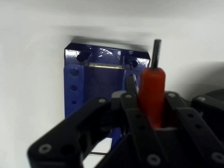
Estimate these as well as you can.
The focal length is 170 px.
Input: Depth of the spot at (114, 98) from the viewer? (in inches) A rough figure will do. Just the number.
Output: 5
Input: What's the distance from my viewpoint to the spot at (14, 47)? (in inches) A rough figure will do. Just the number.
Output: 11
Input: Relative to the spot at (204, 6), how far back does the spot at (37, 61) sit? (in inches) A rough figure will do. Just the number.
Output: 2
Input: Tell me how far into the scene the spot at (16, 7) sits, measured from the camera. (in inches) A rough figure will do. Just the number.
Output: 10
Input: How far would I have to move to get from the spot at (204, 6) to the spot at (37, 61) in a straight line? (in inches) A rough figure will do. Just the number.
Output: 10
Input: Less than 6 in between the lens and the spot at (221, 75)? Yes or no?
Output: No
